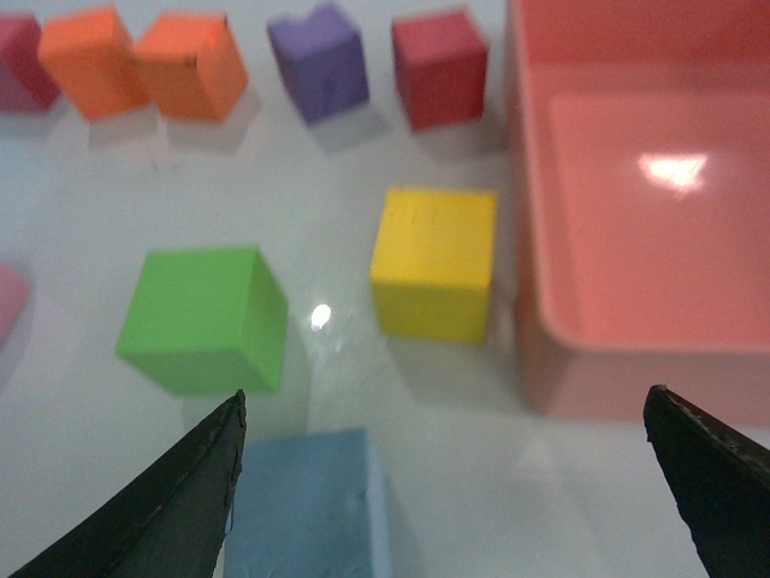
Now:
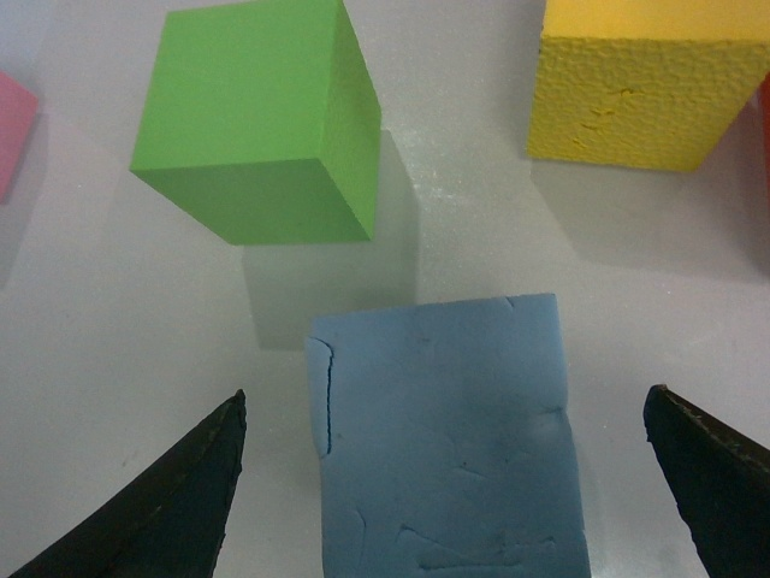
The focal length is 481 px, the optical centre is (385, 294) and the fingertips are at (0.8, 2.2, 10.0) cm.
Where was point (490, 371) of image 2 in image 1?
[327, 476]
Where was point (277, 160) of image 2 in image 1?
[212, 349]
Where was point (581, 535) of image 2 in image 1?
[372, 568]
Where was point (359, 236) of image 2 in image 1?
[268, 390]
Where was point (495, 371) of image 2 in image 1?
[329, 476]
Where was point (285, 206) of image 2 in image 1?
[216, 373]
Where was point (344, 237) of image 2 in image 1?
[257, 391]
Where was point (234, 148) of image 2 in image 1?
[185, 341]
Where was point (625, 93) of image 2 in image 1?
[424, 305]
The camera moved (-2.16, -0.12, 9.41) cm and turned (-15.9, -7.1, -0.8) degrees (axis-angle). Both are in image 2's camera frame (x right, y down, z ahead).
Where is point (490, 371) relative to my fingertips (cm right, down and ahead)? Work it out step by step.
Match in image 1: (327, 476)
Lens distortion: small
Without the rotation = (327, 476) rotated by (15.9, 7.1, 0.8) degrees = (387, 333)
Parallax in x = 387 - 490 = -103 px
Pixels from centre = 387 - 385 = 2 px
Depth = (focal length * move right - pixels from centre * move ahead) / parallax = (481 * (-2.16) - 2 * 9.41) / (-103) = (-1038.96 - 18.82) / (-103) = -1057.78 / (-103) = 10.3 cm
Right of the camera = (x - centre x) * depth / focal length = (490 - 385) * 10.3 / 481 = 2.2 cm
Down from the camera = (y - centre y) * depth / focal length = (371 - 294) * 10.3 / 481 = 1.6 cm
From the fingertips = (right, down, depth) - fingertips = (2.2, 1.6, 10.3) - (0.8, 2.2, 10.0) = (1.4, -0.6, 0.3) cm
Between the fingers? maybe
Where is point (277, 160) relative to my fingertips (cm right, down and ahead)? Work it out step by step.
Match in image 1: (212, 349)
Lens distortion: small
Without the rotation = (212, 349) rotated by (15.9, 7.1, 0.8) degrees = (276, 213)
Parallax in y = 213 - 160 = 53 px
Pixels from centre = 213 - 294 = -81 px
Depth = (focal length * move down - pixels from centre * move ahead) / parallax = (481 * (-0.12) - (-81) * 9.41) / 53 = (-57.72 - (-762.21)) / 53 = 704.49 / 53 = 13.3 cm
Right of the camera = (x - centre x) * depth / focal length = (277 - 385) * 13.3 / 481 = -3.0 cm
Down from the camera = (y - centre y) * depth / focal length = (160 - 294) * 13.3 / 481 = -3.7 cm
From the fingertips = (right, down, depth) - fingertips = (-3.0, -3.7, 13.3) - (0.8, 2.2, 10.0) = (-3.8, -5.9, 3.3) cm
Between the fingers? no
